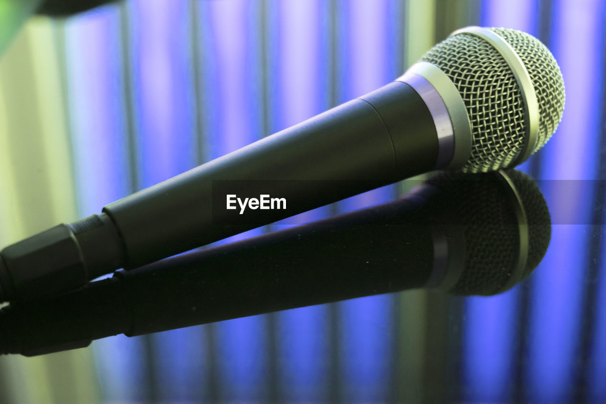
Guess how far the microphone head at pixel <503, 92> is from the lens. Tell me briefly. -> 323 mm, roughly.
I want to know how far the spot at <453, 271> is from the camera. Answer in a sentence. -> I'd estimate 289 mm.
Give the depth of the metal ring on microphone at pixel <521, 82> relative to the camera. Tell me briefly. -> 322 mm, roughly.
